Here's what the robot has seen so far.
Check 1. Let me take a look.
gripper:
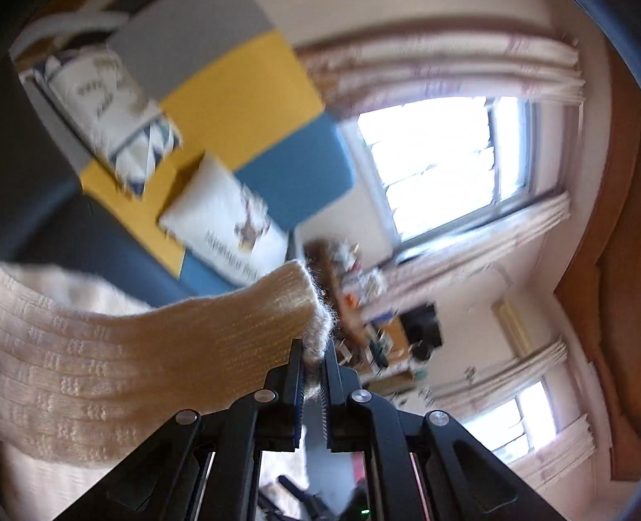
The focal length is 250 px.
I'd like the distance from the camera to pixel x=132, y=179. Pixel x=132, y=179 sits about 1.5 ft away.
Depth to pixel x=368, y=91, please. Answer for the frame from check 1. Pixel x=368, y=91 sits about 2.7 ft away.
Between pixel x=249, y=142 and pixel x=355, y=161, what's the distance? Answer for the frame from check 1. It comes to 2.1 ft.
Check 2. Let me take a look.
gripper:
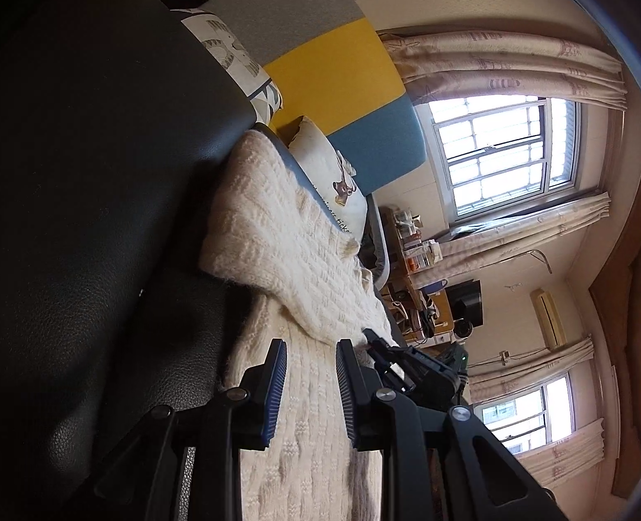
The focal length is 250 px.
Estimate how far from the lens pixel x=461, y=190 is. About 5.2 ft from the camera.
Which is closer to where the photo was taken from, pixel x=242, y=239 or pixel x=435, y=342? Going with pixel x=242, y=239.
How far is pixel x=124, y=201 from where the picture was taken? Approximately 0.4 ft.
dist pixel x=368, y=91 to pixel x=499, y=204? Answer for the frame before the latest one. roughly 4.8 ft
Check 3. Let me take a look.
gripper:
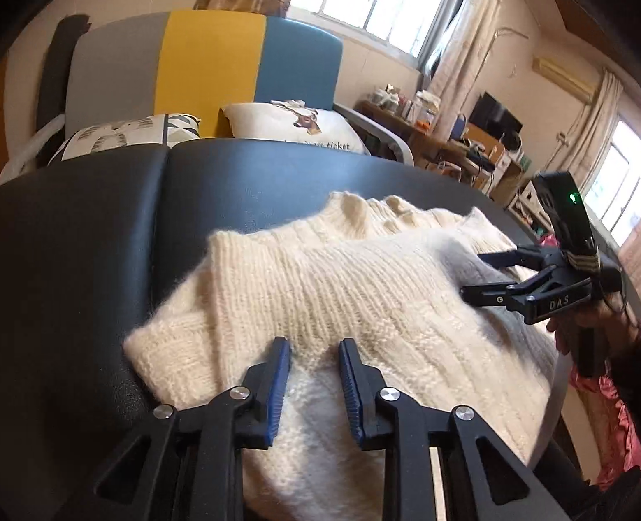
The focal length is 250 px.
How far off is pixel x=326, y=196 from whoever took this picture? It's 1.0 ft away.
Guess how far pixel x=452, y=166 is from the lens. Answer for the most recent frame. Pixel x=452, y=166 sits about 4.2 ft away.
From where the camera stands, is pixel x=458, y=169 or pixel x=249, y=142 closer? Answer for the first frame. Pixel x=249, y=142 is closer to the camera.
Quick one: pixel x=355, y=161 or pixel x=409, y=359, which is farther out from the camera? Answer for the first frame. Pixel x=409, y=359 is the more distant one.
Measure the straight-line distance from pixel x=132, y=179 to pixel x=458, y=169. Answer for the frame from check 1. ~5.6 ft
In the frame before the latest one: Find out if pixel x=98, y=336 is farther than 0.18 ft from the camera yes
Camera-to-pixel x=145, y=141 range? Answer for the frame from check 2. Roughly 0.5 ft.
